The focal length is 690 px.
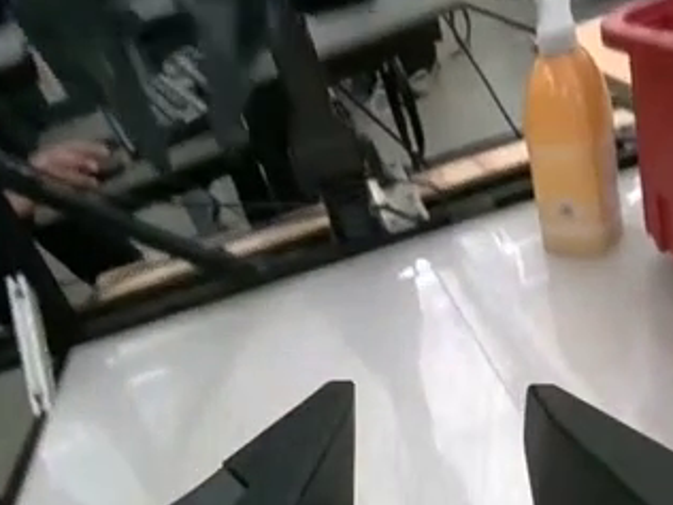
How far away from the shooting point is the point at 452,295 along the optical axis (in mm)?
710

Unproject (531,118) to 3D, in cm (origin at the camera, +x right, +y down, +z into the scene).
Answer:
(18.8, -12.9, 66.7)

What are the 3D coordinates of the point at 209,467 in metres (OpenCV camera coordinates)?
(-0.108, 0.184, 0.585)

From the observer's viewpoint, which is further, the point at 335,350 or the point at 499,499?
the point at 335,350

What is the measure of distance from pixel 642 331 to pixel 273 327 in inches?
14.92

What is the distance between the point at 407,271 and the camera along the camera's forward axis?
778 millimetres

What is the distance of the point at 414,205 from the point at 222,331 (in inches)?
11.34

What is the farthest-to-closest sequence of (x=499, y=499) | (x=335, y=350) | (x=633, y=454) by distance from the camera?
(x=335, y=350) > (x=499, y=499) > (x=633, y=454)

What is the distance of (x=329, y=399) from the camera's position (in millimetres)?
94

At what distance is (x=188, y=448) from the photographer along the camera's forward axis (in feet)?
2.026

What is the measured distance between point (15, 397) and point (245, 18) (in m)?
0.656

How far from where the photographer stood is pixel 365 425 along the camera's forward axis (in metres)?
0.576

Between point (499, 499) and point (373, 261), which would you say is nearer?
point (499, 499)

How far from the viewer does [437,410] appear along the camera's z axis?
0.565 meters

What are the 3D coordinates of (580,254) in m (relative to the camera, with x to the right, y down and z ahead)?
(0.250, 0.003, 0.698)

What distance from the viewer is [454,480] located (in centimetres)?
49.3

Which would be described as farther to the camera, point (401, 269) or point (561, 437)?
point (401, 269)

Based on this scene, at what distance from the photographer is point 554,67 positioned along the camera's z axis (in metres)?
0.635

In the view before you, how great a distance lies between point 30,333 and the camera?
0.783 metres

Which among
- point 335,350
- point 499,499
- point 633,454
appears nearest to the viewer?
point 633,454

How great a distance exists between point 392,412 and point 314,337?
0.161 metres

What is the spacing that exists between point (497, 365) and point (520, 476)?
0.129 meters

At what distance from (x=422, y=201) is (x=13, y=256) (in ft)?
1.603
